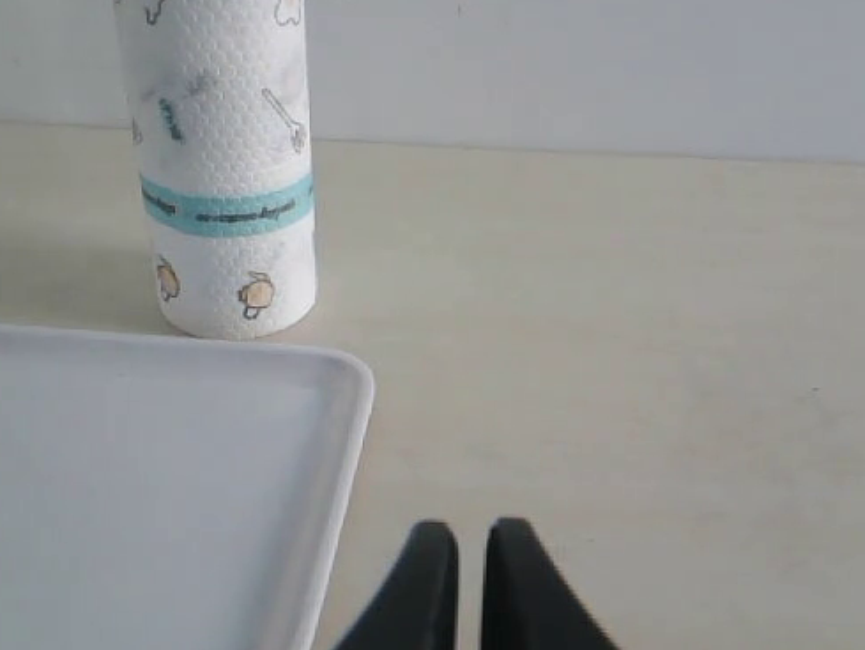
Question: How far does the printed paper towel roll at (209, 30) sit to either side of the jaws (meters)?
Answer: Left: 0.108 m.

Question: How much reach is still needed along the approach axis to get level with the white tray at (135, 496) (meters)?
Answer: 0.212 m.

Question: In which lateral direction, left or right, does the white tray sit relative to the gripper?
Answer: Left.

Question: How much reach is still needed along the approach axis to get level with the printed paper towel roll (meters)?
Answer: 0.286 m.

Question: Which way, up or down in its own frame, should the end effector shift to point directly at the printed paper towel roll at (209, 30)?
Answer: Up.

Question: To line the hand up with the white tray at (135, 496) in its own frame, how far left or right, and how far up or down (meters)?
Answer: Left: 0.137 m; down: 0.108 m.

